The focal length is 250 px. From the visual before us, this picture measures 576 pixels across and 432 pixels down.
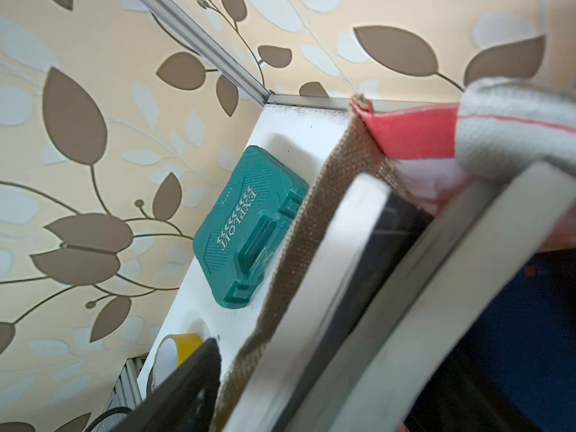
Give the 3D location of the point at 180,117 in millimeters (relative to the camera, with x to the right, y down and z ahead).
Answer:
(-248, -217, 623)

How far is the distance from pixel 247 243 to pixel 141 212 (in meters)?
0.33

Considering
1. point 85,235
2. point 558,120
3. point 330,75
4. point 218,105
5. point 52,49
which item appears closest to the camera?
point 558,120

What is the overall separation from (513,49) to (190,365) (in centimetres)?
35.0

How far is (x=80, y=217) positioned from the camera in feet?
1.88

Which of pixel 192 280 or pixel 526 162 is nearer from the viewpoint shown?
pixel 526 162

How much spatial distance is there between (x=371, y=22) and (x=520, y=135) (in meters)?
0.30

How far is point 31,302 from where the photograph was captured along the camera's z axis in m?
0.57

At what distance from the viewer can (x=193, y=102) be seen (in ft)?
2.06

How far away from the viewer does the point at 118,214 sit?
2.005ft

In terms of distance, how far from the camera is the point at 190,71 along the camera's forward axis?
603mm

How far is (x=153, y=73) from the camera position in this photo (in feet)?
1.86

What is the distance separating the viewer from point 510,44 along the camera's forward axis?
21.5cm

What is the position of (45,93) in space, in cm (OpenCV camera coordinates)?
(-41.9, -20.0, 49.2)

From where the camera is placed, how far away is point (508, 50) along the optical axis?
0.22 meters

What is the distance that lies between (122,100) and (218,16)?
10.12 inches

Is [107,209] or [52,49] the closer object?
[52,49]
